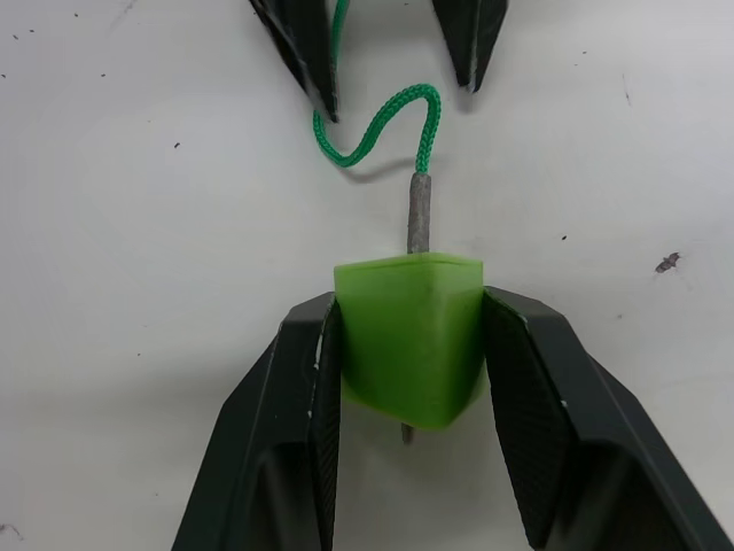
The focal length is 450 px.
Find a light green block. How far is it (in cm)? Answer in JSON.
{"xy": [410, 338], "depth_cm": 8.2}
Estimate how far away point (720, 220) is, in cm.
10.6
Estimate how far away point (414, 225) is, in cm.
10.1
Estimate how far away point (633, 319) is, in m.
0.10
